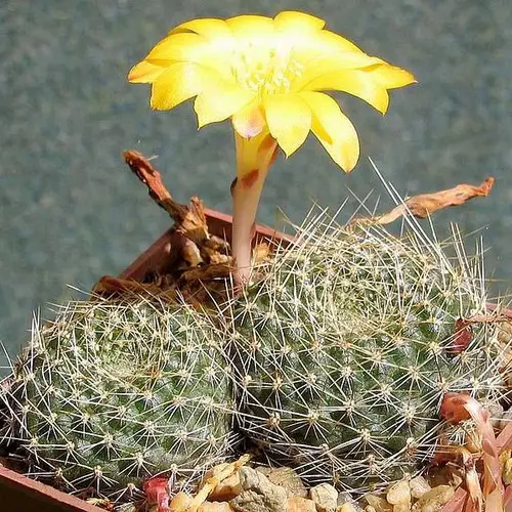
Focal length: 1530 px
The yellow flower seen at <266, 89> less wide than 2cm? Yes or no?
no

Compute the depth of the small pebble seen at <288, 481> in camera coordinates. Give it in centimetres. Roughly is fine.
The small pebble seen at <288, 481> sits about 22cm away.

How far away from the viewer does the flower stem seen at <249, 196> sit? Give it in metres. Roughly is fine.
Close to 0.23m.

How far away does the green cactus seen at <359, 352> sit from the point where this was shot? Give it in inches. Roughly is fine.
The green cactus seen at <359, 352> sits about 8in away.

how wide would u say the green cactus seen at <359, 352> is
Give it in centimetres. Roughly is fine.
I'd say 4cm.

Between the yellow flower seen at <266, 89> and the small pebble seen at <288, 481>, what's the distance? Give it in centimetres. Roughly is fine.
Approximately 6cm.

